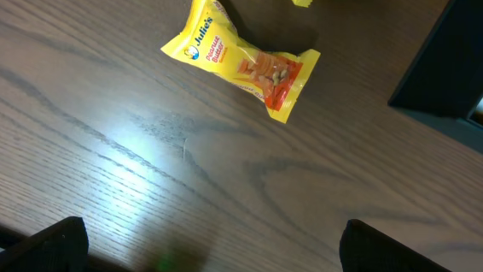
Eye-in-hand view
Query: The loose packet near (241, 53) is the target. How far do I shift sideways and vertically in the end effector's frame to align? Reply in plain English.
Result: The in-plane displacement from the gripper axis to the loose packet near (241, 53) amounts to 23 mm to the right and 35 mm up.
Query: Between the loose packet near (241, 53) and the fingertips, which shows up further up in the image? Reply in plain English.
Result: The loose packet near (241, 53) is further up in the image.
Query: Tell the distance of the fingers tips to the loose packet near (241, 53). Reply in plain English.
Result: The gap from the gripper tips to the loose packet near (241, 53) is around 152 mm.
